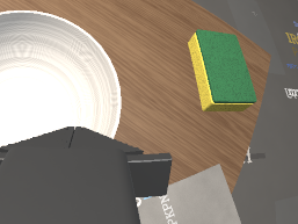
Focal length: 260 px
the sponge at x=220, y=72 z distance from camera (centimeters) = 32.1
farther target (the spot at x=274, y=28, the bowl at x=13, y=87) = spot at x=274, y=28
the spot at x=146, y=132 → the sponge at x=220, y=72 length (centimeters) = 11.9
